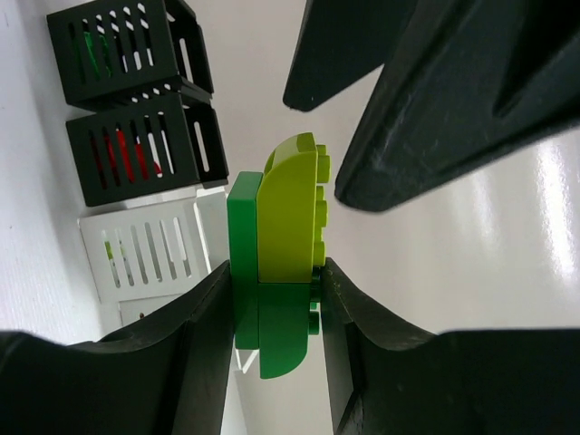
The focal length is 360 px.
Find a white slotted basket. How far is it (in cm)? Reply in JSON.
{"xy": [146, 253], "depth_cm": 29.3}
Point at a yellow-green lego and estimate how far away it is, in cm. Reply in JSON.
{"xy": [293, 207], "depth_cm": 11.8}
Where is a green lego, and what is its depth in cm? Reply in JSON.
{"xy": [242, 230], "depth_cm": 12.1}
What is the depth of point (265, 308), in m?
0.134
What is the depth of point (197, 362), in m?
0.081
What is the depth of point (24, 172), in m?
0.254
